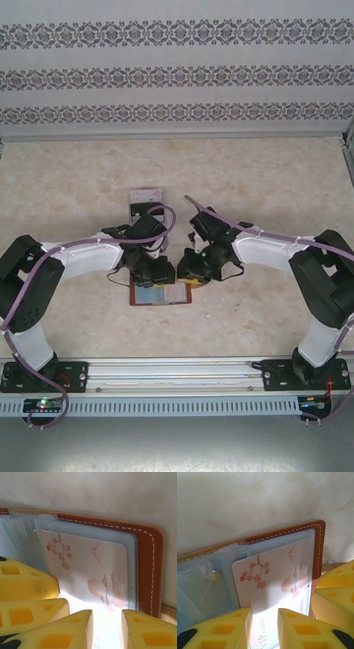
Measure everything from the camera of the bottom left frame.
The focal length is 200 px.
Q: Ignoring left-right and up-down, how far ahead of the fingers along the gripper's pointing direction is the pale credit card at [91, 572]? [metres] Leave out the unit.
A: 0.019
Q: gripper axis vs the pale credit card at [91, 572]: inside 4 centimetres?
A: yes
